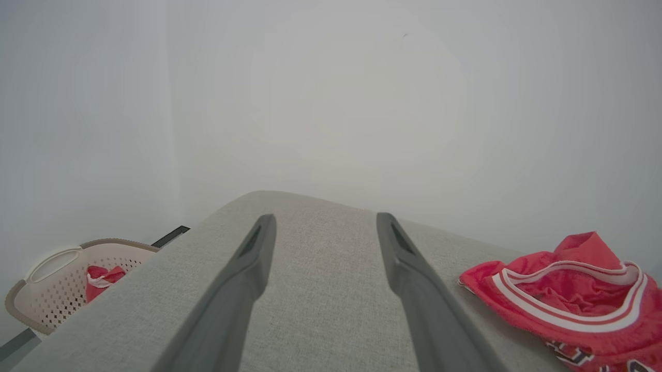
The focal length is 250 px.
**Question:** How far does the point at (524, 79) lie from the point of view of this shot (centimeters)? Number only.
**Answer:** 48.4

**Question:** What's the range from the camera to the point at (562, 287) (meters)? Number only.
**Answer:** 0.278

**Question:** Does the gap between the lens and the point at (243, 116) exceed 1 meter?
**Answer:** No.

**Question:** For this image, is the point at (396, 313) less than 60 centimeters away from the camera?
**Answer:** Yes.

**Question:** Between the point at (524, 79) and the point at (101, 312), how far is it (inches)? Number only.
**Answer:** 28.8

